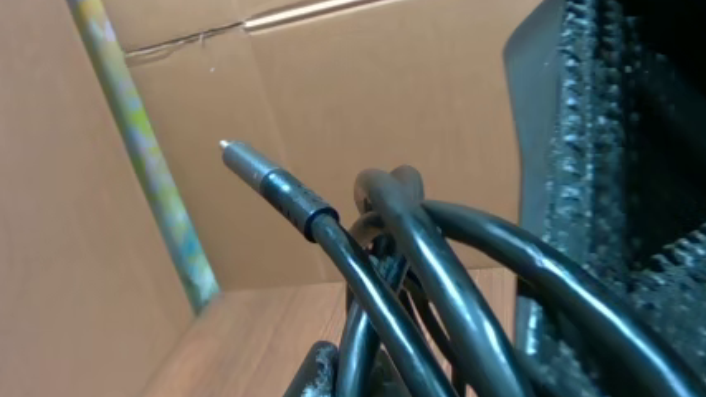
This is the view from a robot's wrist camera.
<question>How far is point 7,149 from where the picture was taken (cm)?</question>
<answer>~63.2 cm</answer>
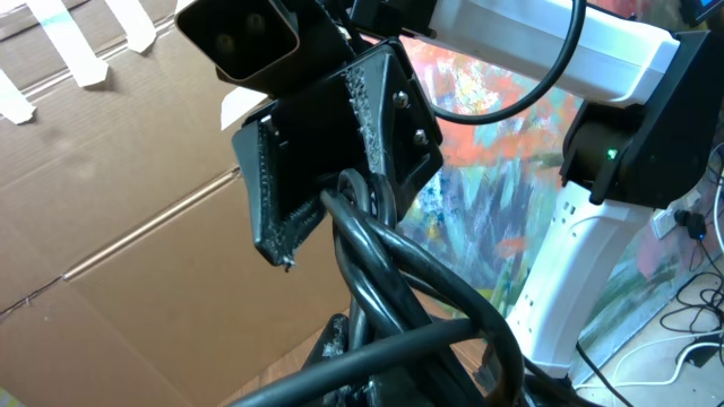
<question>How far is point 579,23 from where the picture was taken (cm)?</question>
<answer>~25.3 cm</answer>
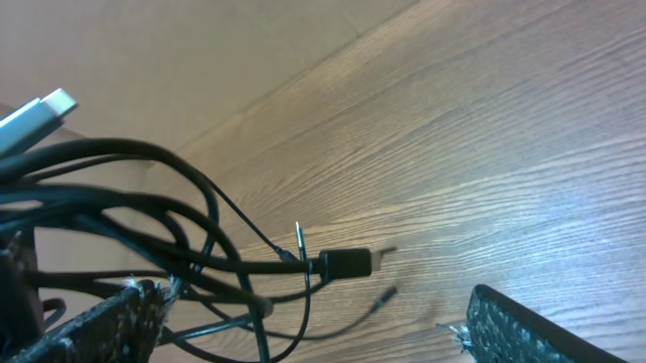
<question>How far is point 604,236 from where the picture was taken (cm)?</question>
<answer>~33.9 cm</answer>
